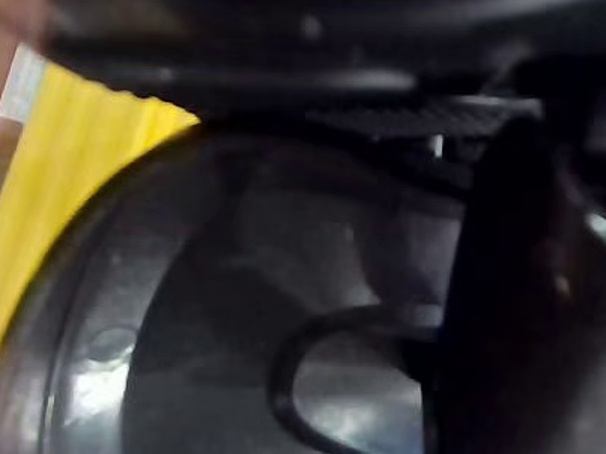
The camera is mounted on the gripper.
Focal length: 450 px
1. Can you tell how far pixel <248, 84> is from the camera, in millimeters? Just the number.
58
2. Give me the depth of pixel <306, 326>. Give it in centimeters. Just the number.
10
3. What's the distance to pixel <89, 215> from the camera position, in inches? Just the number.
4
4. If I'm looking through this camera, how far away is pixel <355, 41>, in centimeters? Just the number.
5
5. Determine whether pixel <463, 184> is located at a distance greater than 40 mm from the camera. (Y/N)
Y
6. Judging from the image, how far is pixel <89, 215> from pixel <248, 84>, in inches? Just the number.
2
